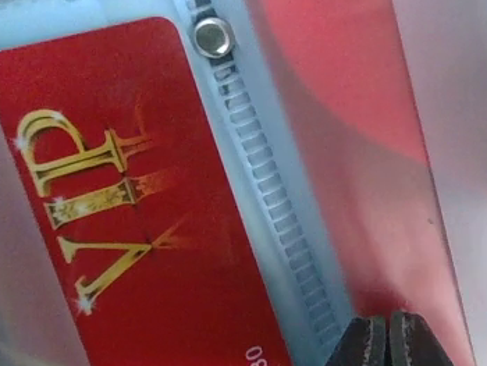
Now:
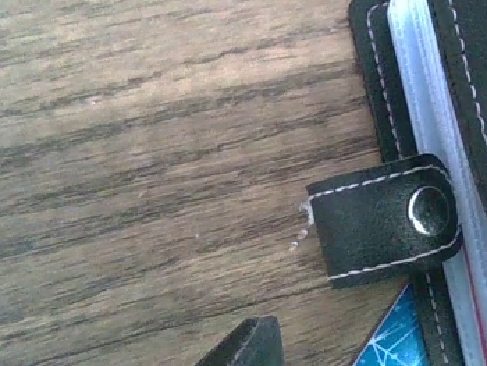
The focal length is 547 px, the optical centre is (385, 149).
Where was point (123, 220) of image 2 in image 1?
out of view
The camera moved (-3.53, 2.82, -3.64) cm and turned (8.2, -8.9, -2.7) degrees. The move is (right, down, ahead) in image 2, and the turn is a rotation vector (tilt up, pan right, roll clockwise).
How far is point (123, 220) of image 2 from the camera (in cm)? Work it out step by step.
Same point in image 1: out of view, so can't triangulate
Estimated depth ≈ 11.2 cm
